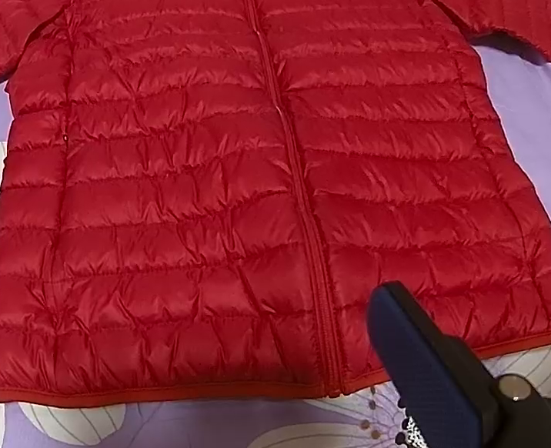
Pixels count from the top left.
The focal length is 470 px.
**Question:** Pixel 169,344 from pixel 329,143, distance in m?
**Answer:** around 0.159 m

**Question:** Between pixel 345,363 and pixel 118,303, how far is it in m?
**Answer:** around 0.128 m

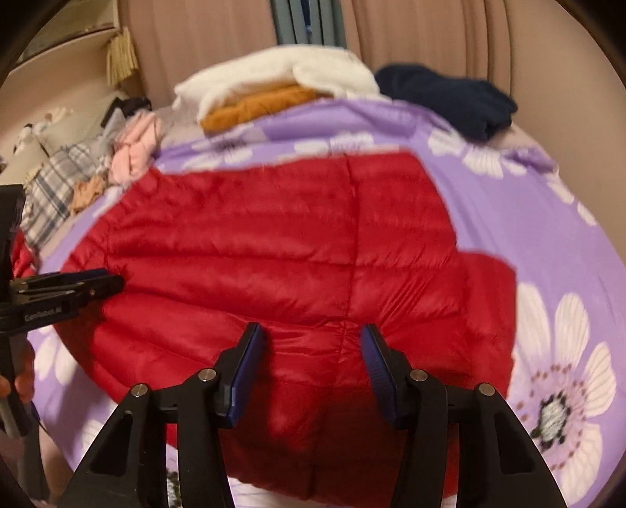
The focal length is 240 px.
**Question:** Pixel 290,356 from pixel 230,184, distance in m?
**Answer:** around 0.166 m

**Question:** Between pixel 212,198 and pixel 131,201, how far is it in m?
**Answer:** around 0.153 m

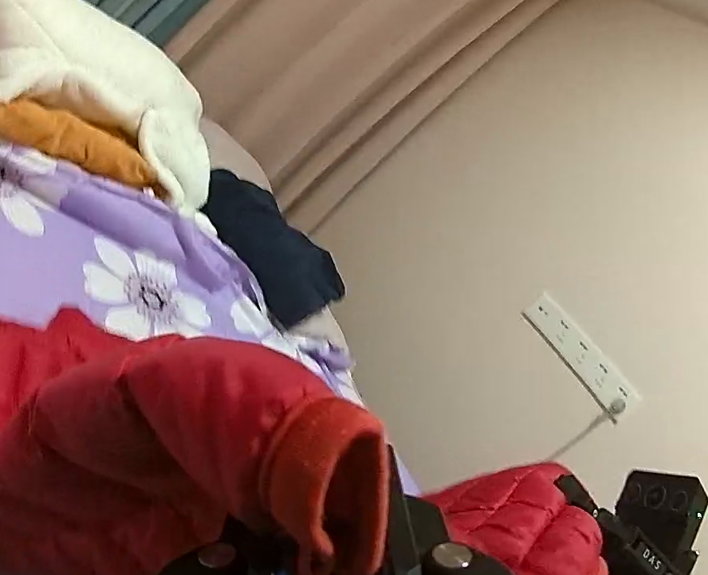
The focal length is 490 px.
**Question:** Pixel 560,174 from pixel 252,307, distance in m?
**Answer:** around 1.188 m

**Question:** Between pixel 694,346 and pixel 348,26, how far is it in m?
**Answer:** around 1.436 m

